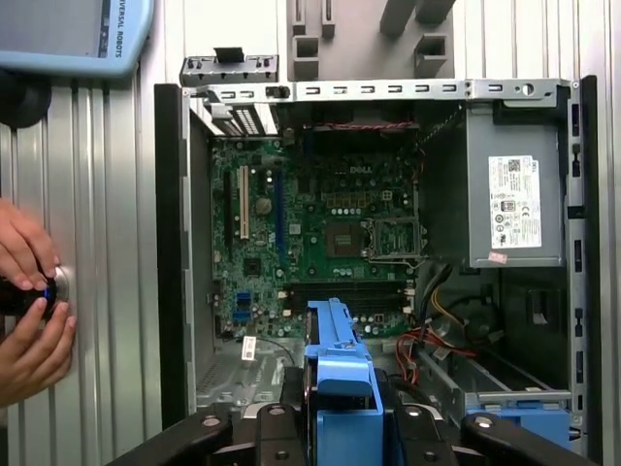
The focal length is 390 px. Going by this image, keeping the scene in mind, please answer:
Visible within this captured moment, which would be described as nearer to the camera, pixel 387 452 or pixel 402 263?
pixel 387 452

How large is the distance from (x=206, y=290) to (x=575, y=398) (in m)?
0.370

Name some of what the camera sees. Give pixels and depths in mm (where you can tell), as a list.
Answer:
- grey power-supply box (514, 200): 321 mm
- bracket (335, 374): 122 mm
- blue latch (520, 418)

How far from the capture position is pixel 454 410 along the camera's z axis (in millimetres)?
342

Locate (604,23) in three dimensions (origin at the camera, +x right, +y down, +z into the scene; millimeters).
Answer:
(368, -268, 476)

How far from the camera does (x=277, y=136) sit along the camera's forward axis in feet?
1.516

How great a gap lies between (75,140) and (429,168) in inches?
17.08

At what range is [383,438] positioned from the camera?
11.5 cm

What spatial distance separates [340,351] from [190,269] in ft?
0.674

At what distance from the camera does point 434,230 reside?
1.361 feet

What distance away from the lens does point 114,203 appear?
0.479 meters

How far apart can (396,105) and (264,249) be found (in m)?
0.230

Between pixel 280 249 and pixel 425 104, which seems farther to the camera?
pixel 280 249

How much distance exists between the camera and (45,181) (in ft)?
1.567

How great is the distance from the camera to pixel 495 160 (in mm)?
322

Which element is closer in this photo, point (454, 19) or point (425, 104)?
point (425, 104)

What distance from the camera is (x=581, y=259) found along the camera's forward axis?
1.021 feet

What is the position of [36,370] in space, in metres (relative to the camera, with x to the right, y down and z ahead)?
(-0.321, 0.155, 0.444)
